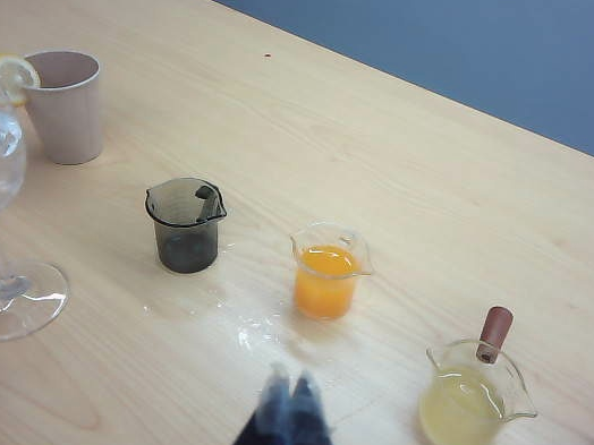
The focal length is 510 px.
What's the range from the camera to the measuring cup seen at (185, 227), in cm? 40.5 centimetres.
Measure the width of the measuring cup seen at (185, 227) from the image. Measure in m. 0.057 metres.
